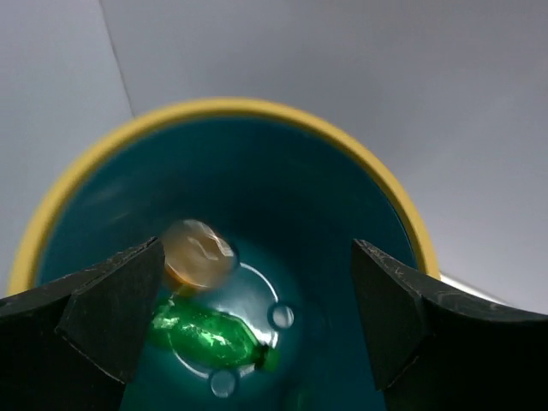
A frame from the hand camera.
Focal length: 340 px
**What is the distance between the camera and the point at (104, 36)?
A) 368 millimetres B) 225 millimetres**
A

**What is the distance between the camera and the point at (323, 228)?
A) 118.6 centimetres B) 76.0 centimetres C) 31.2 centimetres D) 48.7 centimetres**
C

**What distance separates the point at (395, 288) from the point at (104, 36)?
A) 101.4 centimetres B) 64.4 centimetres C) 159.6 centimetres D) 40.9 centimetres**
D

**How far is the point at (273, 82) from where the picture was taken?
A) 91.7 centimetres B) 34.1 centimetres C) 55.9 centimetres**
B

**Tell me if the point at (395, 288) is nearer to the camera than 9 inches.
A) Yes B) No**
A

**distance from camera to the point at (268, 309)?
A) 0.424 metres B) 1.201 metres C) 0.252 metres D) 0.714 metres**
A

